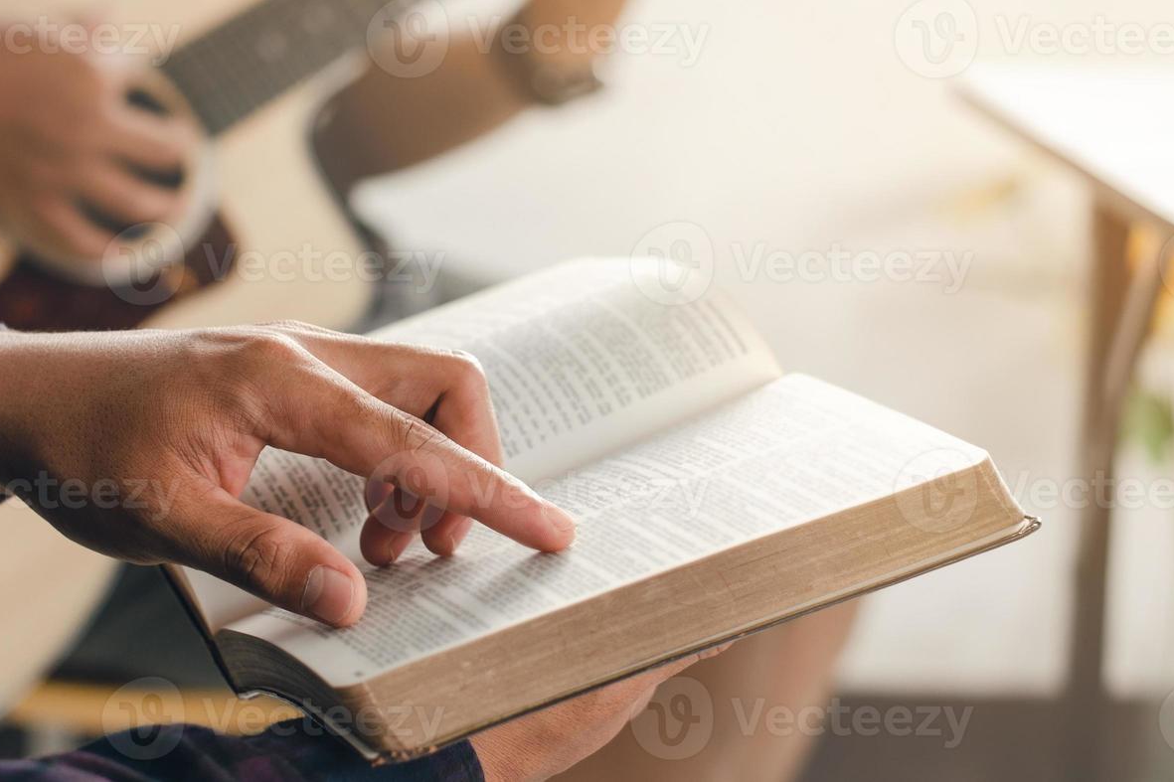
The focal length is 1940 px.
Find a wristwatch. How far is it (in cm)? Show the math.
Position in the image: (552, 78)
Edges: (508, 69), (602, 88)
Apparent span = √((602 - 508)² + (88 - 69)²) = 96 px
True span ≈ 5.4 cm
Depth = focal length × true span / apparent span = 1940 × 5.4 / 96 = 109.1 cm
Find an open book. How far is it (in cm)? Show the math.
Position in the image: (643, 501)
Edges: (214, 637), (984, 454)
Apparent span = √((984 - 214)² + (637 - 454)²) = 791 px
True span ≈ 20.9 cm
Depth = focal length × true span / apparent span = 1940 × 20.9 / 791 = 51.3 cm
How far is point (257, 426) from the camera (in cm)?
51.3
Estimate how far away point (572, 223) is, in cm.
131.6
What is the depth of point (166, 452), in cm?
51.0
